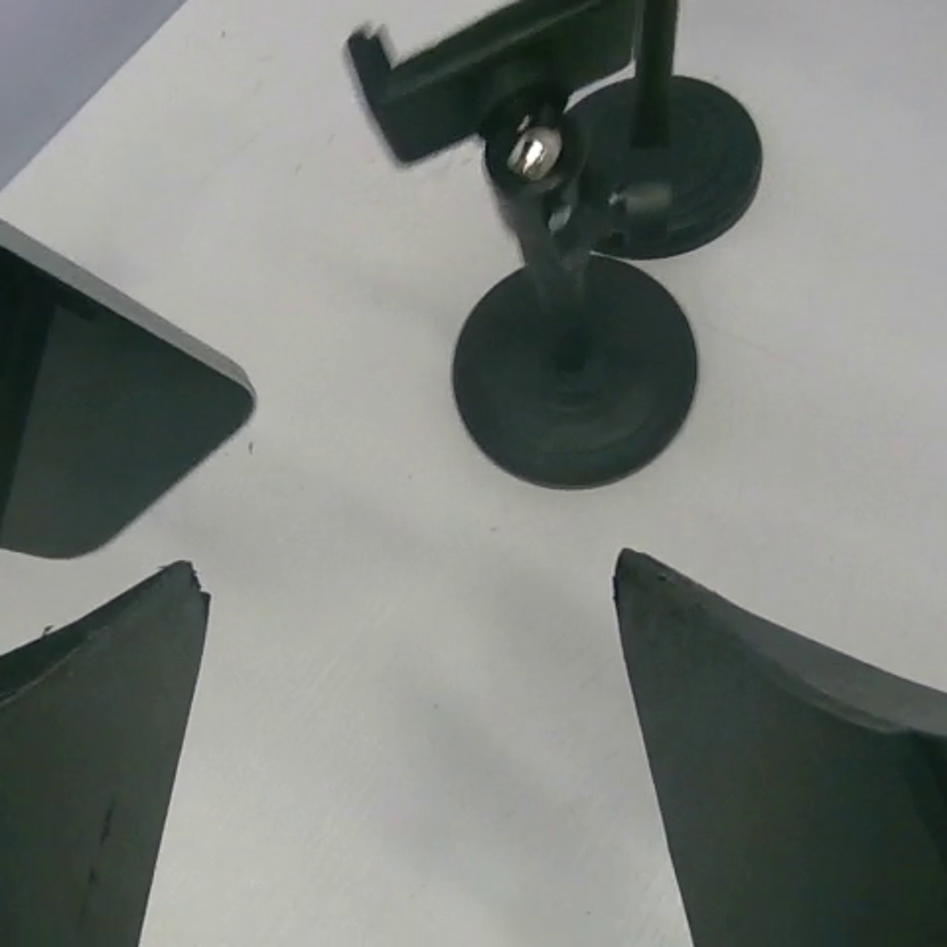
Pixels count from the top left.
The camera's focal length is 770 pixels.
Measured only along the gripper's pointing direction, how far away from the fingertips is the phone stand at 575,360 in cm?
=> 18.5 cm.
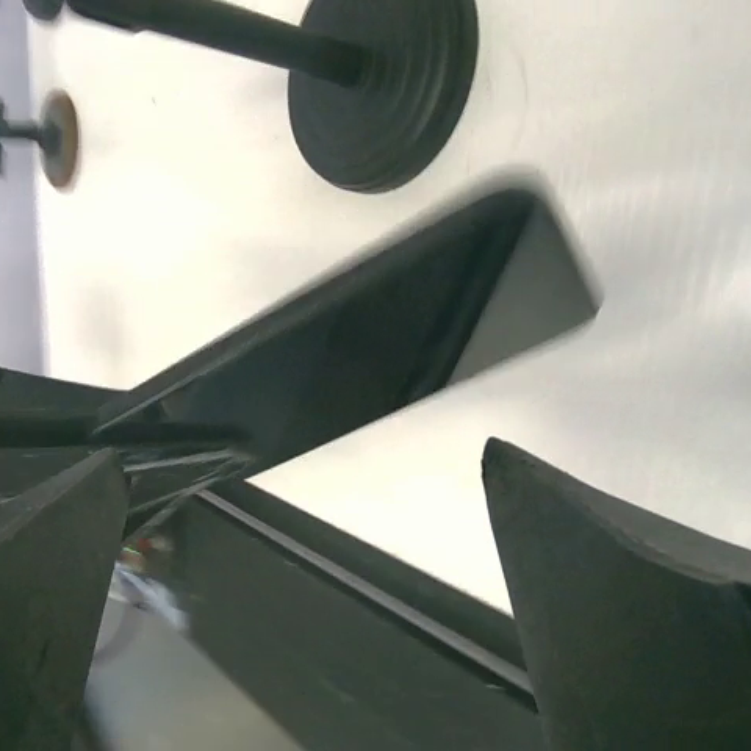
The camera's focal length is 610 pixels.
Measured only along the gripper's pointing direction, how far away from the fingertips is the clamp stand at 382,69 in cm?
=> 20.4 cm.
